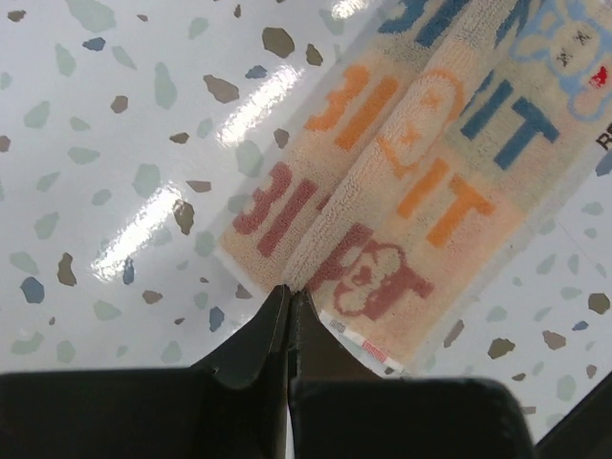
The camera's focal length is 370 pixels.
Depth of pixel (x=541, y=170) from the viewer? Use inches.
9.0 inches from the camera.
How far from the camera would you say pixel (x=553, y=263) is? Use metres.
The depth is 0.249 metres.
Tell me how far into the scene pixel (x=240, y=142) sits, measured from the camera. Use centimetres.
Somewhere near 21.1 centimetres.
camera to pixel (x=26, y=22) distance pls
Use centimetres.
That's 18.9 centimetres.
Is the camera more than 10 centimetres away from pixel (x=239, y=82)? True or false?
True
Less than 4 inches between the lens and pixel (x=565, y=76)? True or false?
False
